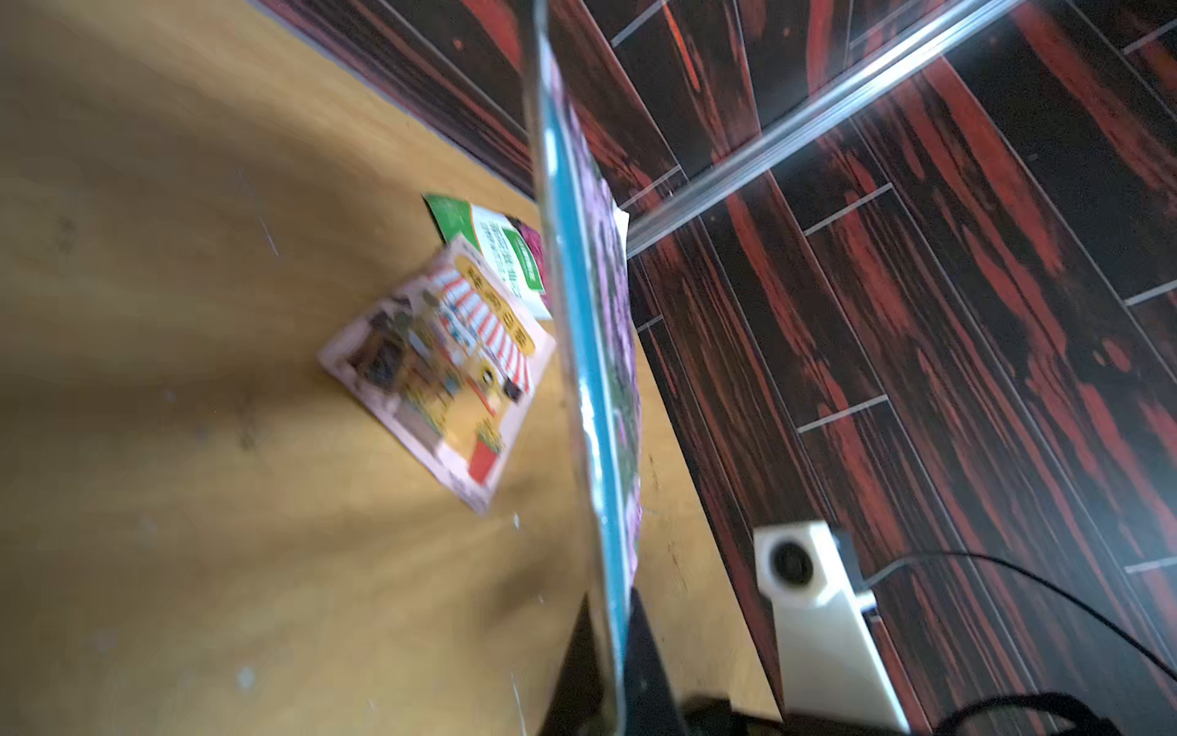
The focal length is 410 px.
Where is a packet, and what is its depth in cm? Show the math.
Pixel: (443, 356)
Edge pixels: (387, 296), (517, 432)
Size in the image = sqrt((517 - 387)**2 + (432 - 296)**2) = 188 px
Actual size ~ 11.6 cm
Distance = focal length * actual size / size in the image = 410 * 11.6 / 188 = 25.3 cm
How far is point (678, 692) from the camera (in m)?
0.333
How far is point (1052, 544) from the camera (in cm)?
43.6
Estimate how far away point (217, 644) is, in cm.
12.8
